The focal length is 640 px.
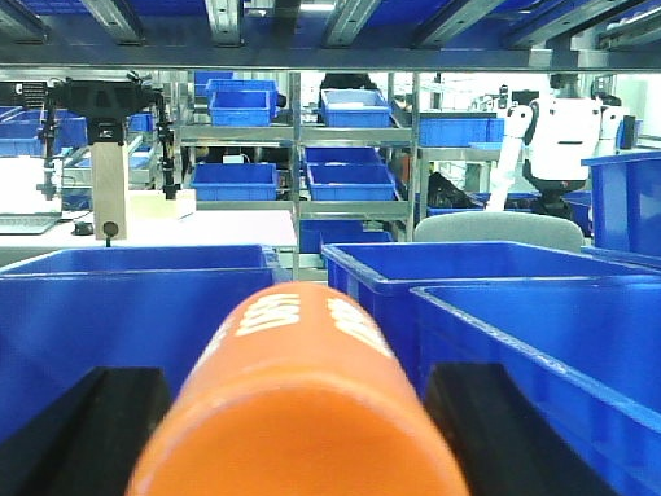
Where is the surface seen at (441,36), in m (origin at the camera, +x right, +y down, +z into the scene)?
(0.157, -0.302, 0.918)

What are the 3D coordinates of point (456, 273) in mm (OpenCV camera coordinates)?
(215, 44, 1118)

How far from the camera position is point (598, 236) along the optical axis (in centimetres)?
104.3

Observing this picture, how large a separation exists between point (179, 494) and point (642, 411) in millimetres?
267

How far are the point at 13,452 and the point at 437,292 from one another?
0.58 metres

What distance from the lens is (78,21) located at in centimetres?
90.0

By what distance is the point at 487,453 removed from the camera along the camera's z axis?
9.3 cm

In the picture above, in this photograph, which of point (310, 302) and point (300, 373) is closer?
point (300, 373)

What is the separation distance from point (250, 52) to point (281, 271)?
1.429 ft

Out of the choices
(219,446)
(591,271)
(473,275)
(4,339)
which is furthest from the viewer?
(473,275)

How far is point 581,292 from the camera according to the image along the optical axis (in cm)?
67.2

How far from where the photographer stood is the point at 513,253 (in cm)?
110.1

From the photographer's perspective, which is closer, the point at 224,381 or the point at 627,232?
the point at 224,381

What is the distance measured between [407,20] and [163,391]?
91.6cm

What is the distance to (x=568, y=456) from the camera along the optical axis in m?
0.10

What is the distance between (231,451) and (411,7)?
867mm

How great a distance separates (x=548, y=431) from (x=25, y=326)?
58.8 cm

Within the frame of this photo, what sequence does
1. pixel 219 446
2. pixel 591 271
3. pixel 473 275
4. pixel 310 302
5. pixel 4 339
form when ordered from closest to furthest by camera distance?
pixel 219 446 < pixel 310 302 < pixel 4 339 < pixel 591 271 < pixel 473 275

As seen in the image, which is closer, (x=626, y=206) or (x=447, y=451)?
(x=447, y=451)

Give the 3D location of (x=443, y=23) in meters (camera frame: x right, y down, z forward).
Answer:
(0.146, -0.292, 0.835)

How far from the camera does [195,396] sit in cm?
9.2

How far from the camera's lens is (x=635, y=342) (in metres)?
0.69

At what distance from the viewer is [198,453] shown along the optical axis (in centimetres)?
8.7
